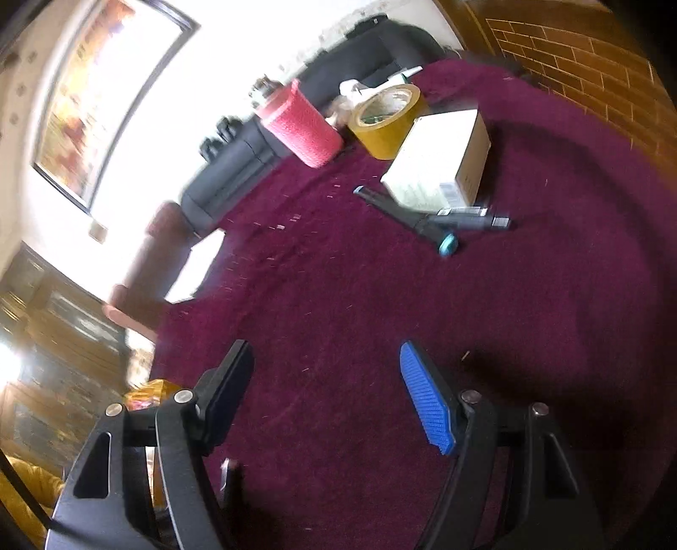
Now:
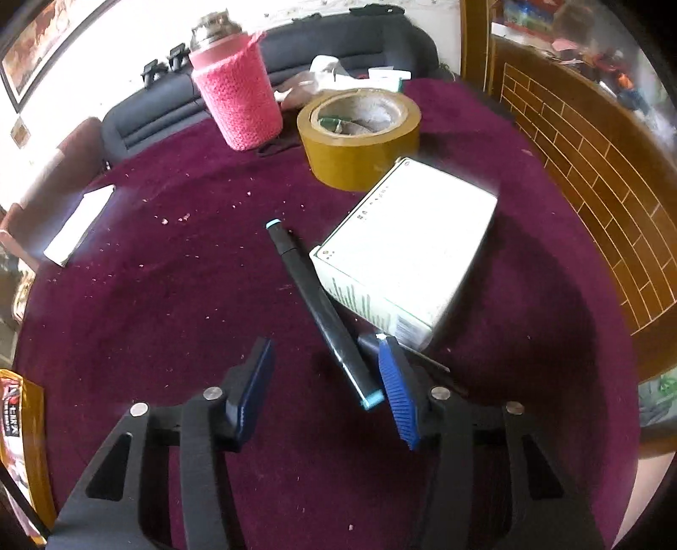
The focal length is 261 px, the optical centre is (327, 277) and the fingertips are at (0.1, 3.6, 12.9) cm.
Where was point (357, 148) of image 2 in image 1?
[390, 124]
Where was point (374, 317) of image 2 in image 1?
[431, 199]
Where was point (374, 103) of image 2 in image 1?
[391, 97]
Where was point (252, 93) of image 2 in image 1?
[311, 122]
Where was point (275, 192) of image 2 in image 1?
[354, 177]
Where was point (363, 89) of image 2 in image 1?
[380, 92]
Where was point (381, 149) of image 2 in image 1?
[404, 119]
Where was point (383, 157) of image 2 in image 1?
[407, 122]
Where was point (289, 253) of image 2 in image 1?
[374, 197]
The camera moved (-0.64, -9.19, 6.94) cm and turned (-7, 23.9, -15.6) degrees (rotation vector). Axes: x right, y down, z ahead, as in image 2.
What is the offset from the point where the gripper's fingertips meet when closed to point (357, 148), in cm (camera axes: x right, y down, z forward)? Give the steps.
Same point in image 1: (390, 124)
Lens distortion: too large to triangulate
Estimated depth ≈ 16.4 cm
Right of the camera ≈ 2.0 cm
Down from the camera ≈ -9.0 cm
From the fingertips = (right, down, depth) - fingertips = (2.0, -9.0, 16.4) - (0.1, 3.6, 12.9) = (1.9, -12.6, 3.5) cm
Would closing now pinch that exact spot? no
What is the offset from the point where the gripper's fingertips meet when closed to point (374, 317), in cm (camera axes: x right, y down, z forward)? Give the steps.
Same point in image 1: (431, 199)
Lens distortion: small
Without the rotation = (431, 199) rotated by (7, -23.9, 15.6) degrees = (340, 187)
Disparity in y = 187 - 317 = -130 px
Pixels from centre = 187 - 277 = -90 px
Depth = (focal length · move down - pixels from centre · move ahead) / disparity = (261 · (-9.19) - (-90) · 6.94) / (-130) = (-2398.59 - (-624.6)) / (-130) = -1773.99 / (-130) = 13.6 cm
Right of the camera = (x - centre x) · depth / focal length = (374 - 327) · 13.6 / 261 = 2.4 cm
Down from the camera = (y - centre y) · depth / focal length = (317 - 277) · 13.6 / 261 = 2.1 cm
From the fingertips = (right, down, depth) - fingertips = (2.4, 2.1, 13.6) - (0.1, 3.6, 12.9) = (2.3, -1.5, 0.7) cm
Would closing now pinch that exact spot? maybe
